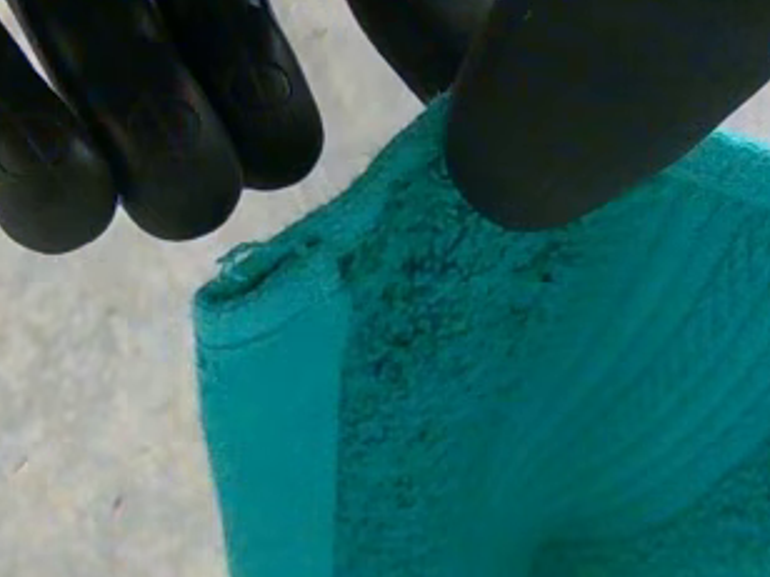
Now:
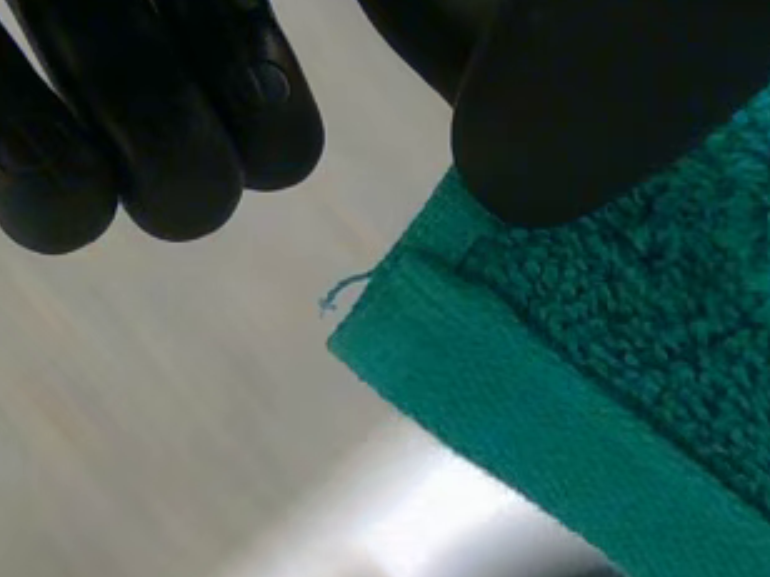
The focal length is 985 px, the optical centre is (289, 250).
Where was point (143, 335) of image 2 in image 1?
[9, 406]
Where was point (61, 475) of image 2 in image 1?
out of view
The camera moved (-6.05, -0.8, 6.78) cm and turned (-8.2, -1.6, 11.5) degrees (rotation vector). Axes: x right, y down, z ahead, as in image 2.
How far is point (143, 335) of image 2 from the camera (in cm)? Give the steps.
In image 1: (9, 406)
Lens distortion: small
Corrected for the turn = (9, 406) rotated by (8.2, 1.6, -11.5) degrees = (64, 313)
Parallax in x = 64 - 143 = -79 px
Pixels from centre = 64 - 289 = -225 px
Depth = (focal length * move right - pixels from centre * move ahead) / parallax = (985 * (-6.05) - (-225) * 6.78) / (-79) = (-5959.25 - (-1525.5)) / (-79) = -4433.75 / (-79) = 56.1 cm
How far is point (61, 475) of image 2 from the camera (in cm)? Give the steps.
In image 1: out of view, so can't triangulate
Estimated depth: about 55.4 cm
